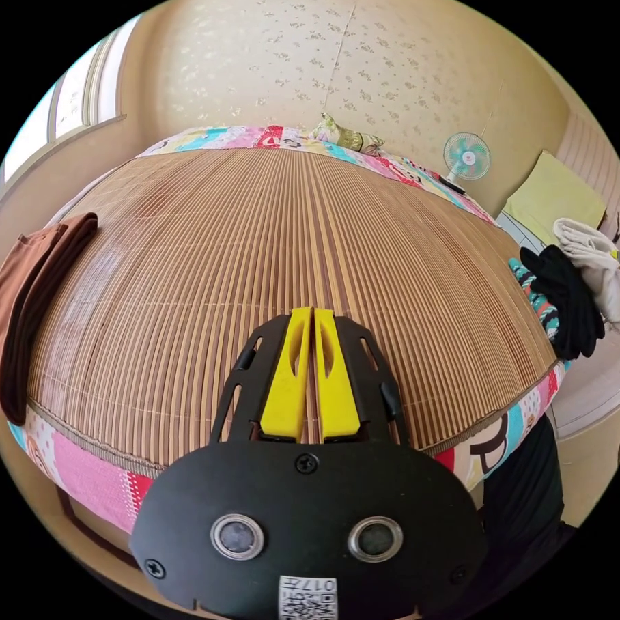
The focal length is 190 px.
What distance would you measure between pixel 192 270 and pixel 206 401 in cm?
15.2

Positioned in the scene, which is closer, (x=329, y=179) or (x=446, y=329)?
(x=446, y=329)

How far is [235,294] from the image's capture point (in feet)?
0.66

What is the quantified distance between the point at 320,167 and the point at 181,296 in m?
0.60

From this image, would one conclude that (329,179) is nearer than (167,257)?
No

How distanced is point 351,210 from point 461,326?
0.30 meters

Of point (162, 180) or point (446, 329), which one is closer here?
point (446, 329)

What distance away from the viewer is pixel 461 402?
0.538 ft

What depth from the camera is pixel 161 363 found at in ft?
0.46

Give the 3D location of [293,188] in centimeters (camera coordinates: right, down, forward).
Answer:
(-3.8, -28.0, 39.5)

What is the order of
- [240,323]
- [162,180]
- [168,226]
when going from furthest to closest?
[162,180]
[168,226]
[240,323]

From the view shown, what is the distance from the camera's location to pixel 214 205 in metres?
0.30

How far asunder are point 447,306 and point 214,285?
0.33m

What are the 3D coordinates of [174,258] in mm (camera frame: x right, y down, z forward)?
(-178, -68, 213)

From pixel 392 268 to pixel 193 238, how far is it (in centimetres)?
29.9

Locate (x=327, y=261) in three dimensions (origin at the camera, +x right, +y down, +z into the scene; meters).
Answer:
(0.024, -0.067, 0.261)

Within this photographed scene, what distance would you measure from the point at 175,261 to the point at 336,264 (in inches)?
8.40

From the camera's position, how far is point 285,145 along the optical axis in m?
0.70

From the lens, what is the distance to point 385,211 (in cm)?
42.2

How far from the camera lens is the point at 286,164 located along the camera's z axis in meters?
0.50

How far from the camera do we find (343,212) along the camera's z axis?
358mm

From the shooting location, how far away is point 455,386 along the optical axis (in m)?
0.18

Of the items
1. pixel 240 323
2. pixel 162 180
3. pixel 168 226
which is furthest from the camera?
pixel 162 180
